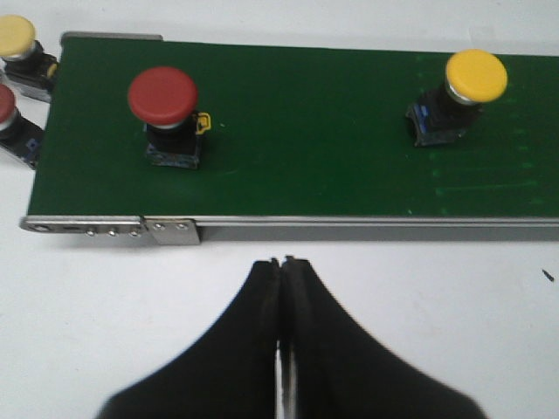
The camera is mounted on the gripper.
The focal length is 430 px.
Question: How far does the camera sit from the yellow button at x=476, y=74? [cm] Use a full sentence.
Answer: The camera is separated from the yellow button at x=476, y=74 by 27.0 centimeters.

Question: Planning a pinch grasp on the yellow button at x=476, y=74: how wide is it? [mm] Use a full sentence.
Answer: The span of the yellow button at x=476, y=74 from edge to edge is 37 millimeters.

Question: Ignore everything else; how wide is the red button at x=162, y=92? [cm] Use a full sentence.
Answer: A gripper closing on the red button at x=162, y=92 needs an opening of about 3.9 centimeters.

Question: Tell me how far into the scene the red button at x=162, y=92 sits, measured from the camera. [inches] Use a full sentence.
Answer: From the viewpoint of this photo, the red button at x=162, y=92 is 9.9 inches away.

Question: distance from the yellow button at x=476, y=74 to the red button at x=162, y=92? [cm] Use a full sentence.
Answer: The Euclidean distance from the yellow button at x=476, y=74 to the red button at x=162, y=92 measures 19.3 centimeters.

